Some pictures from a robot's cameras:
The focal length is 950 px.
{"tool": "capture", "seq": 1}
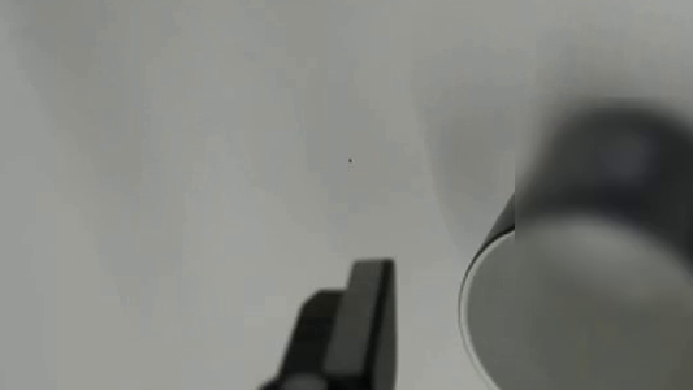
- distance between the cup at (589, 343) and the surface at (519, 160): 10.2 centimeters
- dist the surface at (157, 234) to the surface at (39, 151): 7.1 centimeters
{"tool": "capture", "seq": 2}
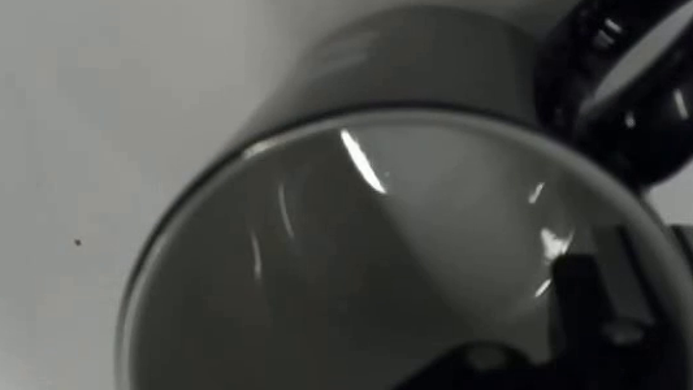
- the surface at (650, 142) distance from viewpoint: 14.8 centimeters
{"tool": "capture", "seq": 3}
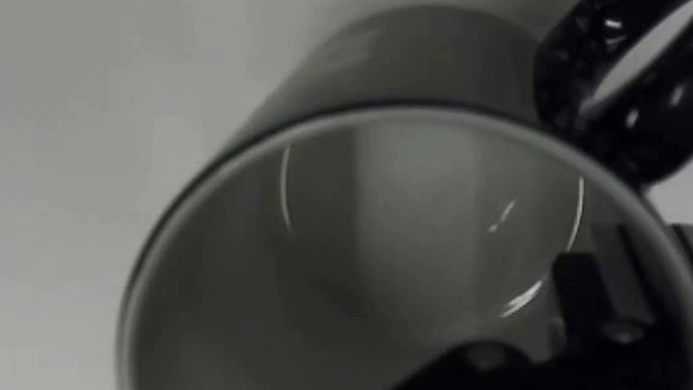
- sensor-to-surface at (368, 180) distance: 22.9 centimeters
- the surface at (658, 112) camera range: 15.1 centimeters
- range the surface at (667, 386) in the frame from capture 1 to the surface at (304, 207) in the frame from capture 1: 20.0 centimeters
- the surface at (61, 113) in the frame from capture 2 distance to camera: 25.1 centimeters
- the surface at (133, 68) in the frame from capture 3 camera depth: 22.9 centimeters
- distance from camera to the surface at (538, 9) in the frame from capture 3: 21.2 centimeters
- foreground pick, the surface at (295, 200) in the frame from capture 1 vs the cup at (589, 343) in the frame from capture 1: the cup at (589, 343) in the frame from capture 1
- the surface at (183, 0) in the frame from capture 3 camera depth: 22.3 centimeters
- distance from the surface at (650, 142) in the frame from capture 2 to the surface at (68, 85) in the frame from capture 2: 15.4 centimeters
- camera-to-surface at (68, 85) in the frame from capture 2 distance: 24.7 centimeters
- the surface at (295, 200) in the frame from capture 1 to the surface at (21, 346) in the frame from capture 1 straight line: 21.5 centimeters
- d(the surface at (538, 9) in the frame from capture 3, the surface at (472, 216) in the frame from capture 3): 5.2 centimeters
